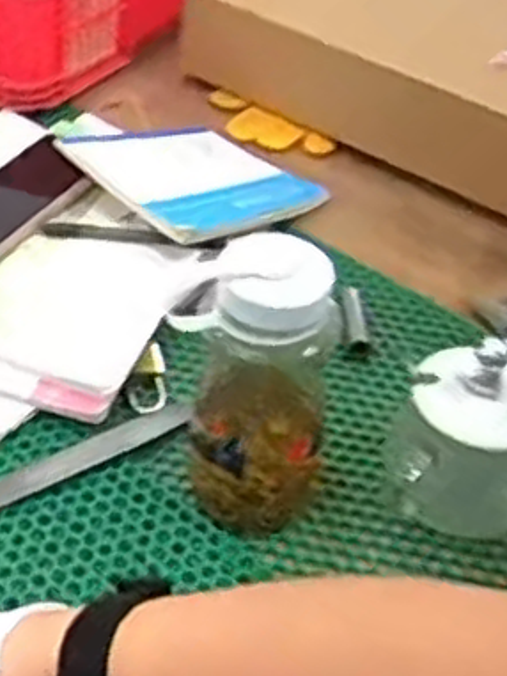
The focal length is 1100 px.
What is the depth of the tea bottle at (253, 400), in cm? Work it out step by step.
Endpoints: (253, 233), (253, 534)
Real size ≈ 17.3 cm
Size in the image = 534 − 233 = 301 px
Distance from the camera = focal length × real size / size in the image = 1100 × 17.3 / 301 = 63.2 cm
